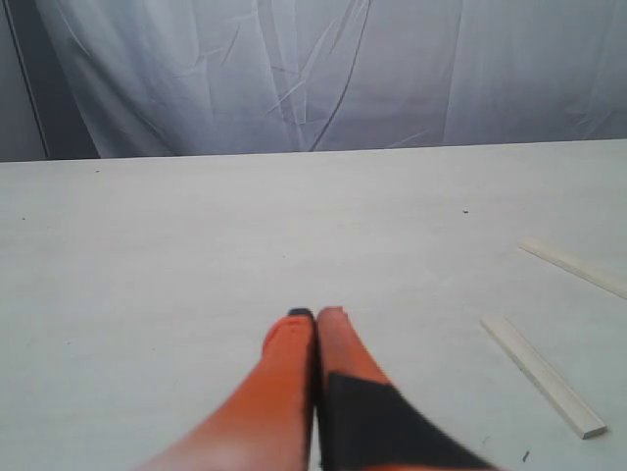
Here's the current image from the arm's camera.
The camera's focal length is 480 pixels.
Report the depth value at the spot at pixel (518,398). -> Roughly 0.324 m from the viewpoint.
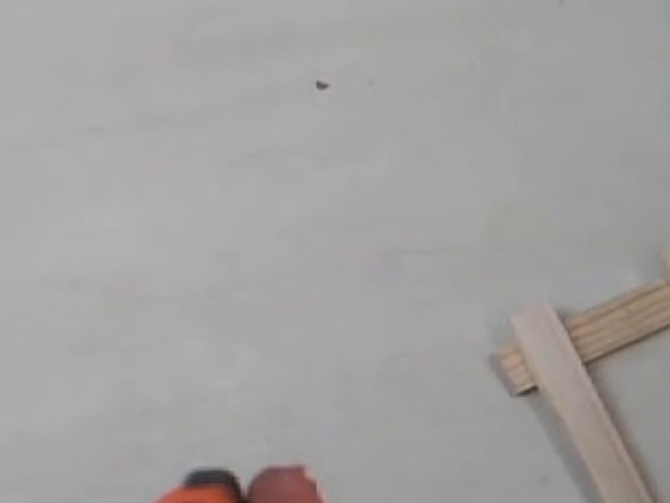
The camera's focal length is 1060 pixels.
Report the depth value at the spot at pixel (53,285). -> Roughly 0.390 m from the viewpoint.
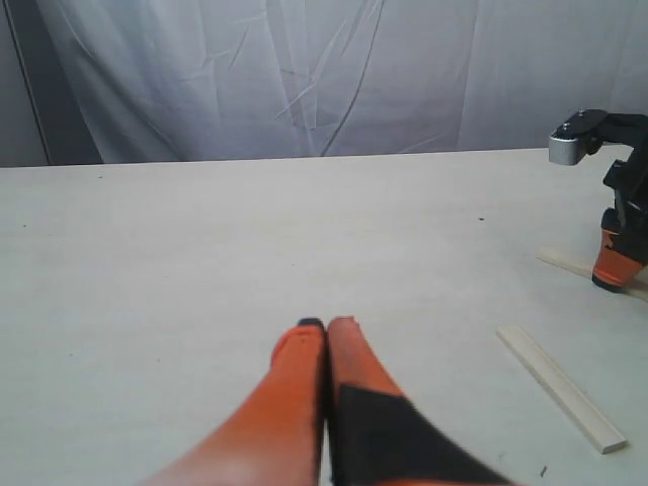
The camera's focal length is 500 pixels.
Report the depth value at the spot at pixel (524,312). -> Roughly 0.411 m from the viewpoint.
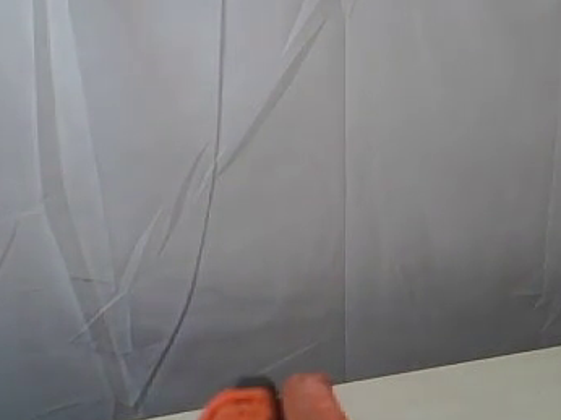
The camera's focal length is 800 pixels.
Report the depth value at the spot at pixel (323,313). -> Roughly 0.910 m from the viewpoint.
